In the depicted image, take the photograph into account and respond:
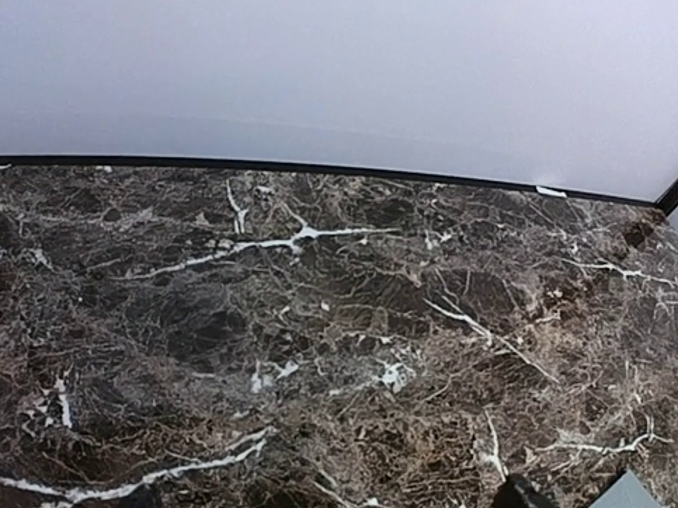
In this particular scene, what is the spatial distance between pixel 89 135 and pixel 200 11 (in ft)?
0.58

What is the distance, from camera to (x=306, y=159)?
552 millimetres

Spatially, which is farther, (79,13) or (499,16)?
(499,16)

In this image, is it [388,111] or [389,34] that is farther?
[388,111]

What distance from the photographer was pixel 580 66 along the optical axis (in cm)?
52.7

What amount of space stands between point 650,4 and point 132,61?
1.982 ft

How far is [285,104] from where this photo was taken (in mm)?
486

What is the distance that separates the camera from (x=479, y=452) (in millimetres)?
379

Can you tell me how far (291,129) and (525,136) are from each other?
1.056ft

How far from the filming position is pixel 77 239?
0.38 meters

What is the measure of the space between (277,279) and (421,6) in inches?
11.75

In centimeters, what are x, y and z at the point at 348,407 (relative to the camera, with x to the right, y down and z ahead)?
(0.8, 12.2, 37.2)

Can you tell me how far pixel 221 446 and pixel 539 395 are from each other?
1.008ft

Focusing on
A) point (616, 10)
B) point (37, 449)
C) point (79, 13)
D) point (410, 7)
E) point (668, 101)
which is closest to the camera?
point (37, 449)

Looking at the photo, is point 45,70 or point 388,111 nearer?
point 45,70

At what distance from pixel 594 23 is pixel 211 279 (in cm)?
51.7

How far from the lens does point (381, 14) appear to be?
0.42 m

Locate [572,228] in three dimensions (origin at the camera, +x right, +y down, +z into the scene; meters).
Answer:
(0.335, -0.037, 0.638)

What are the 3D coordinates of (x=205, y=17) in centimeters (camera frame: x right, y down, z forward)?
(-11.8, -21.2, 38.4)

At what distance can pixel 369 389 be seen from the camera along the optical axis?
387 millimetres

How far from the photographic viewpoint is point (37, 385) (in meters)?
0.30

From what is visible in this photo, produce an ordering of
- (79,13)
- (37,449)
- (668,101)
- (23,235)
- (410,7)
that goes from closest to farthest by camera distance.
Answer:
(37,449) → (79,13) → (23,235) → (410,7) → (668,101)

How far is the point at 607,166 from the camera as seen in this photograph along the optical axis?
0.71 m
